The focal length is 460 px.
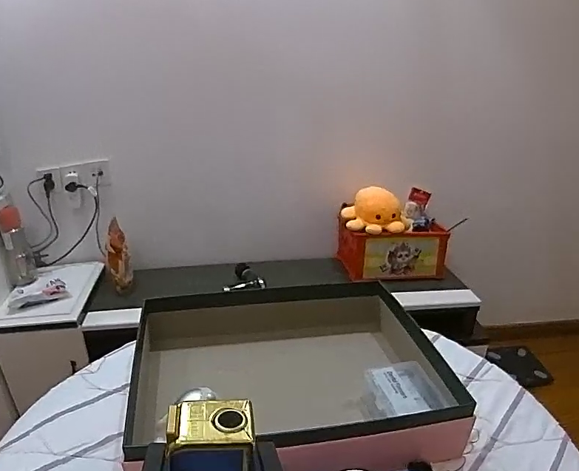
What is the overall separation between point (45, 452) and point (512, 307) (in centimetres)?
190.3

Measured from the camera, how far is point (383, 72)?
4.681ft

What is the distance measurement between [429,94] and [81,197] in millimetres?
1205

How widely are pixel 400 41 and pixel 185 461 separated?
5.056 feet

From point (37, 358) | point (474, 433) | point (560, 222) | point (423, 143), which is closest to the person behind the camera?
point (474, 433)

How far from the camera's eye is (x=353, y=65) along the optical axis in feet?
4.61

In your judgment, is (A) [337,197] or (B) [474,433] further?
(A) [337,197]

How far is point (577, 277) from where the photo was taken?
1821mm

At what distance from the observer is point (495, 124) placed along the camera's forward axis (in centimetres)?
154.0

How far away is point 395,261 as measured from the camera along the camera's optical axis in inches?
54.97

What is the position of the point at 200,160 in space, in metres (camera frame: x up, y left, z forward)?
(0.244, 0.274, 1.417)

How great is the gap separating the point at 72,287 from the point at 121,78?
67.1 centimetres

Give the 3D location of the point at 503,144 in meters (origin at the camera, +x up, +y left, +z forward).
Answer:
(0.374, -0.806, 1.568)

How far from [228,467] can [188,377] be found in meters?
0.37

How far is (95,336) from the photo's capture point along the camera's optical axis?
3.751 ft

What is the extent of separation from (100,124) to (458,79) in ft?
3.93

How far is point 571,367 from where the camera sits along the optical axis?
1.65 metres

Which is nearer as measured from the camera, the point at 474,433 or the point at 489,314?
the point at 474,433

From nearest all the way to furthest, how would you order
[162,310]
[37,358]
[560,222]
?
[162,310] → [37,358] → [560,222]

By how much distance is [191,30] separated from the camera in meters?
1.28

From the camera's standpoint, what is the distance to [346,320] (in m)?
0.54

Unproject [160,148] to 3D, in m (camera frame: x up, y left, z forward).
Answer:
(0.285, 0.390, 1.381)

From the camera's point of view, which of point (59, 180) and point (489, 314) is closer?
point (59, 180)
